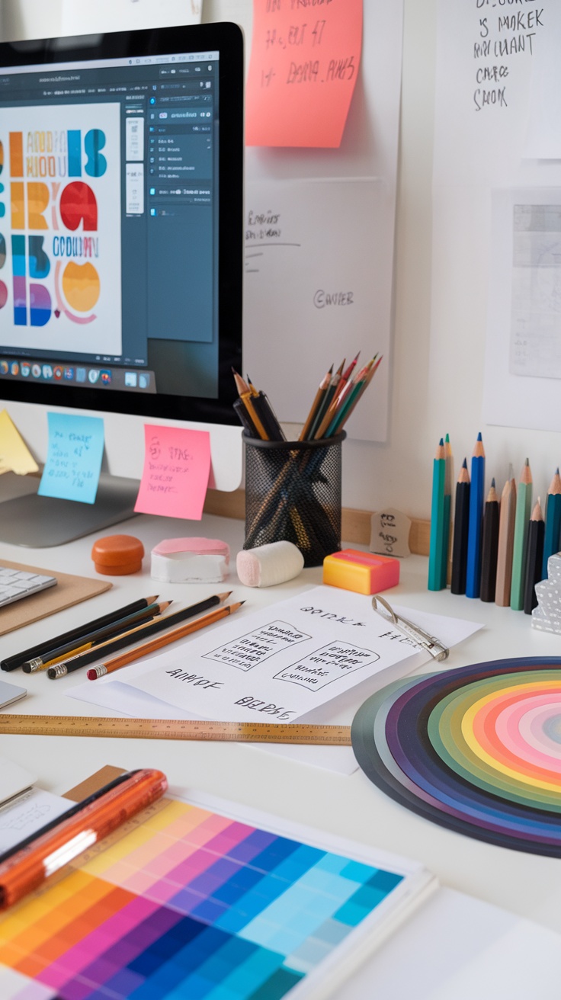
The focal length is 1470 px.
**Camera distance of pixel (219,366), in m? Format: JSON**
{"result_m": 1.22}

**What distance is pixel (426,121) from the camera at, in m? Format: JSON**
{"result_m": 1.23}

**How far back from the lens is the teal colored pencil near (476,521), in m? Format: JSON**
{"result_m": 1.16}

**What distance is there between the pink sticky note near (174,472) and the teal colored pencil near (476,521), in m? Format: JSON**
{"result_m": 0.27}

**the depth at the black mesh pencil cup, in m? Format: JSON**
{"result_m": 1.22}

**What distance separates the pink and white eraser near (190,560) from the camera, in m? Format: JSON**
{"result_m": 1.20}

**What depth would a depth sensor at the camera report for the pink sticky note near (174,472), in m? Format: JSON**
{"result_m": 1.26}

